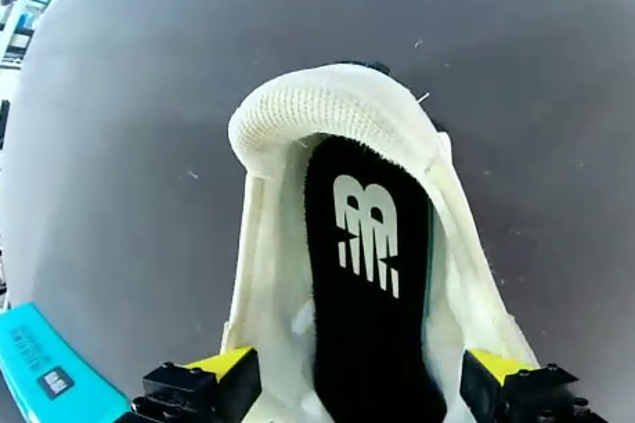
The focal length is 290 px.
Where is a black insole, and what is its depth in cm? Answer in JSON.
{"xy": [399, 397], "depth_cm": 13.3}
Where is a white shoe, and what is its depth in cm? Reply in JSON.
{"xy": [343, 270], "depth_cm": 12.9}
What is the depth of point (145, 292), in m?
0.209
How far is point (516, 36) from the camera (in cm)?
14.2
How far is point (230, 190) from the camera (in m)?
0.183
